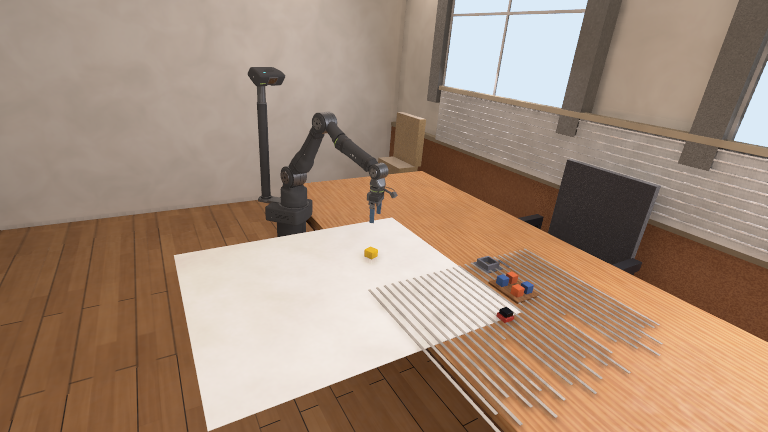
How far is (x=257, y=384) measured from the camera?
1.22m

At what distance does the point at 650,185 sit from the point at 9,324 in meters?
3.94

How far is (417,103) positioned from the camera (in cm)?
464.7

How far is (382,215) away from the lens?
2.50m

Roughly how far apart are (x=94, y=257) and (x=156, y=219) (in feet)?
2.56

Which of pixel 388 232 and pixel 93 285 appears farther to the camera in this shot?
pixel 93 285

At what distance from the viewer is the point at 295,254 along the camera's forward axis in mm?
1968

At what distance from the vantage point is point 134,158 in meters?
3.78

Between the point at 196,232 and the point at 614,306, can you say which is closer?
the point at 614,306

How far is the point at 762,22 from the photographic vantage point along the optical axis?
191.6 centimetres

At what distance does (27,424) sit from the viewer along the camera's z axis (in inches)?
72.25

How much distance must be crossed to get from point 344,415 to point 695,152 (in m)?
2.40

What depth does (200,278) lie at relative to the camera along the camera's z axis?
1721 millimetres

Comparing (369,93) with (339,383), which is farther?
(369,93)

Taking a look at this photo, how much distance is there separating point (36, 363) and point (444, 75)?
12.675ft

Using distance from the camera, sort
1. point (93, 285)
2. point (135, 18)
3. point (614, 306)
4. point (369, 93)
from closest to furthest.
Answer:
point (614, 306), point (93, 285), point (135, 18), point (369, 93)

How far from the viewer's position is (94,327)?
245.2 centimetres

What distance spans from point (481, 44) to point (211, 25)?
2.50 metres

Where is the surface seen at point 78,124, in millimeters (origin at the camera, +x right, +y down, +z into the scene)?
(-2680, -803, 3471)

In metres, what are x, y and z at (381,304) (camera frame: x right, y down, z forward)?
(-0.010, 0.364, 1.629)

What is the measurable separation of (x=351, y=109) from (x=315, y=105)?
45.7cm

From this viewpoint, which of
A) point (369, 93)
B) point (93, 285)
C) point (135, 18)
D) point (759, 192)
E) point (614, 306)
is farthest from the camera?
point (369, 93)

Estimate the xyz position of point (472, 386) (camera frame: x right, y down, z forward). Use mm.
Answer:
(283, 544, 1263)
